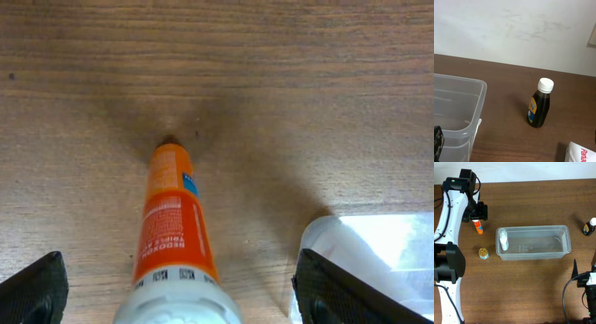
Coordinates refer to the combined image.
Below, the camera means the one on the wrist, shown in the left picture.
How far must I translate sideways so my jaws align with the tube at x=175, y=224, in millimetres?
2 millimetres to the left
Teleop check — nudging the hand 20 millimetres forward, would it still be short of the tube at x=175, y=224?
no
